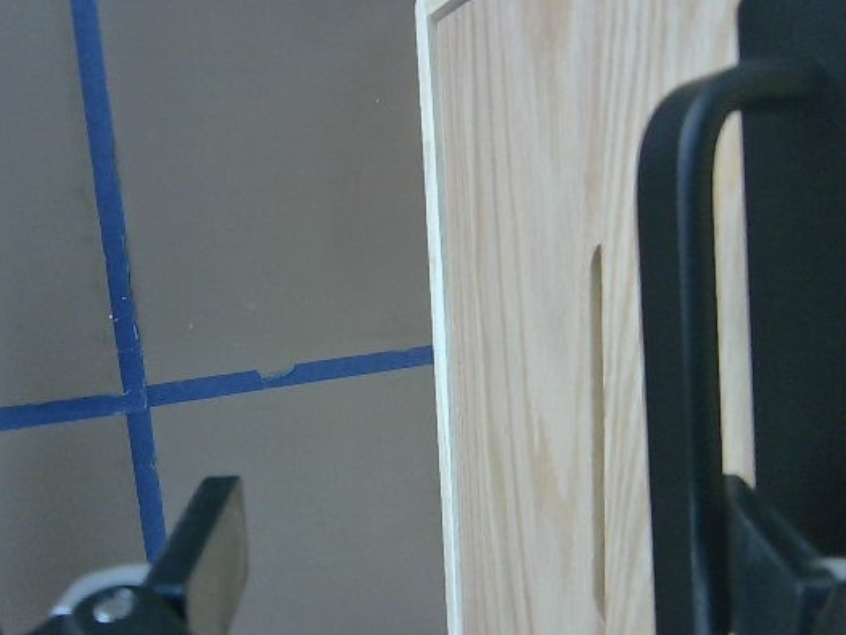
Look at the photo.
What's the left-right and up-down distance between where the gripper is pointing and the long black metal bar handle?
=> That's 3.6 cm right and 7.1 cm up.
